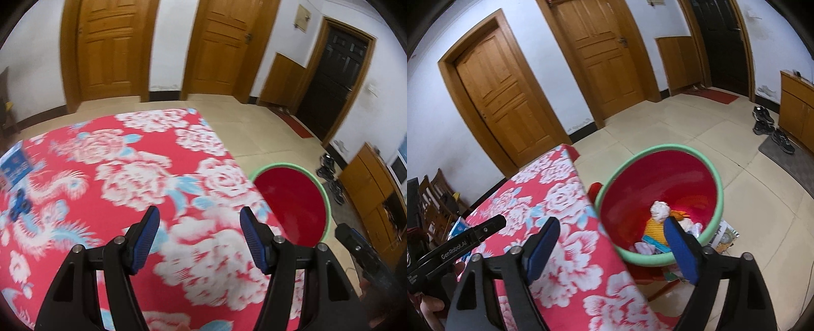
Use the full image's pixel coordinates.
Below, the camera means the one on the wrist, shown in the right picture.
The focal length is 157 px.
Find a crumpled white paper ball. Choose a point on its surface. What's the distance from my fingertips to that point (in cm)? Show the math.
Where the fingertips would meet: at (612, 219), depth ≈ 12.9 cm
Crumpled white paper ball: at (660, 210), depth ≈ 41.2 cm
Ahead = object depth - fingertip depth = 41.2 - 12.9 = 28.3 cm
Right of the fingertips ≈ 13.6 cm
Down from the fingertips ≈ 5.6 cm
Total distance = sqrt(ahead^2 + right^2 + down^2) = sqrt(28.3^2 + 13.6^2 + 5.6^2) = 31.9 cm
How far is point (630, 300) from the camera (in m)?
0.131
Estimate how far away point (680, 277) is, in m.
0.326
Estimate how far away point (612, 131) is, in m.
1.677
